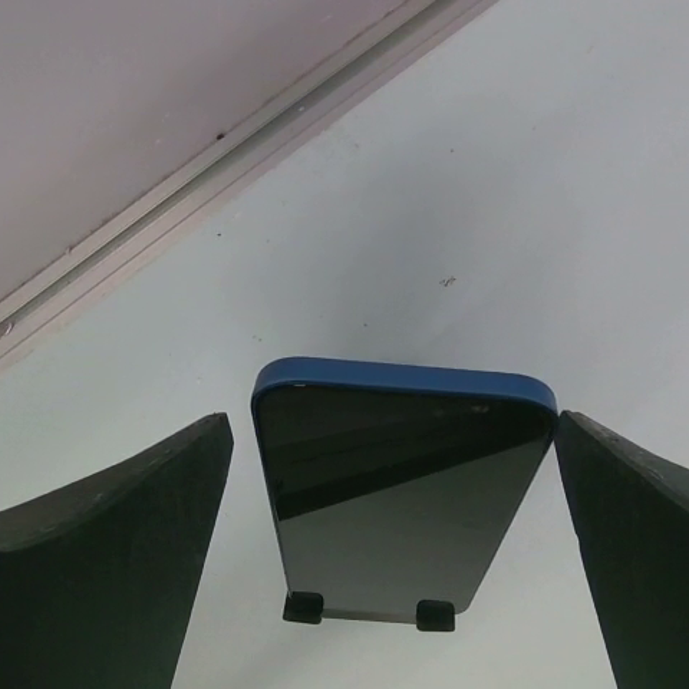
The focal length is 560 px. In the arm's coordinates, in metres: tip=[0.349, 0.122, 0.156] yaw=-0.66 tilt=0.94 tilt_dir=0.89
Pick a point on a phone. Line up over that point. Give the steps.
Phone: pixel (401, 467)
Spot straight below the gripper: (391, 415)
Error right in the picture ≈ 0.003 m
Error up in the picture ≈ -0.013 m
Picture right, in the arm's axes = (cos(yaw), sin(yaw)) = (cos(-0.66), sin(-0.66)) = (0.790, -0.613)
Picture up, in the arm's axes = (-sin(yaw), cos(yaw)) = (0.613, 0.790)
Move = error right * picture right + error up * picture up = 0.003 * (0.790, -0.613) + (-0.013) * (0.613, 0.790) = (-0.006, -0.012) m
Target = tip + move = (0.349, 0.122) + (-0.006, -0.012) = (0.343, 0.110) m
Distance to move = sqrt((-0.006)^2 + (-0.012)^2) = 0.013 m
Lined up to begin with (within 0.02 m)? 0.013 < 0.02, so yes
